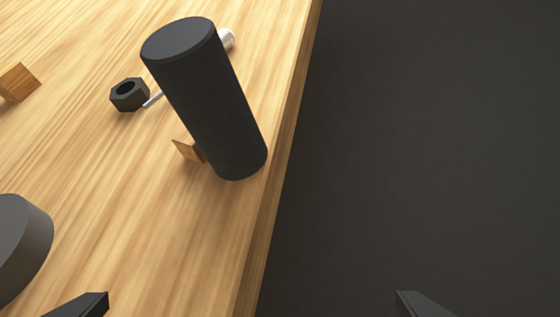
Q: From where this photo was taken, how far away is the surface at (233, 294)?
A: 14.9 centimetres
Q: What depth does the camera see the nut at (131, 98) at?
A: 25.5 centimetres
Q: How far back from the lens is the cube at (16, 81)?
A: 31.7 centimetres
